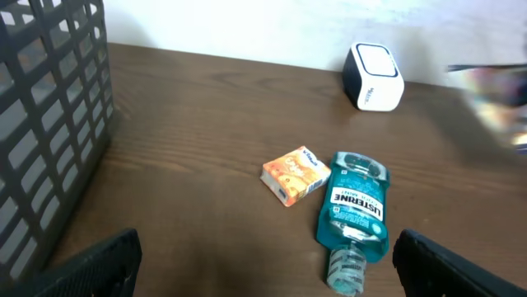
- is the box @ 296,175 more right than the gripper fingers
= Yes
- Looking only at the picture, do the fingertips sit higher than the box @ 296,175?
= No
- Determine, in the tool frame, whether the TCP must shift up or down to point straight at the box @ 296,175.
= down
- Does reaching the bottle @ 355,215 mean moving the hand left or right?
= right
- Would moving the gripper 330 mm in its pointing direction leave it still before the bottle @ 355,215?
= No
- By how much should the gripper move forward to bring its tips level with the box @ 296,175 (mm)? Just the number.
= 197
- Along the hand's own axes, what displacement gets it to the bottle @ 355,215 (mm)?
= 90 to the right, then 106 down, then 141 forward
